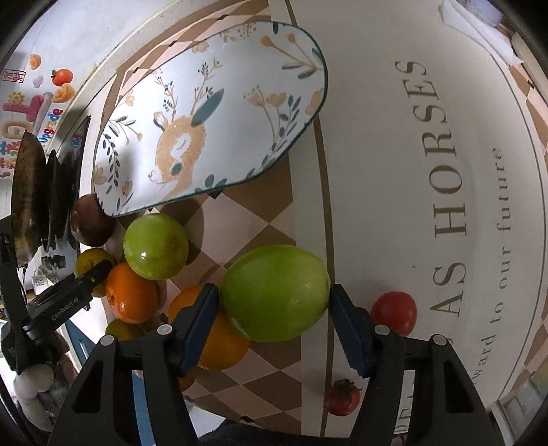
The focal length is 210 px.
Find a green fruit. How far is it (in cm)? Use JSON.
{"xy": [274, 292], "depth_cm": 9.2}
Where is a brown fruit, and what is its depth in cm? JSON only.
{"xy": [91, 221], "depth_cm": 17.1}
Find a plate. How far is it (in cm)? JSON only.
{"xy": [212, 113], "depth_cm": 14.7}
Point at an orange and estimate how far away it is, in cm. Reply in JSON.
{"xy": [219, 347], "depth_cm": 11.6}
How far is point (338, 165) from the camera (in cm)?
12.7
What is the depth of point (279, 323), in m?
0.094
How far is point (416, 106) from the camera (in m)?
0.104
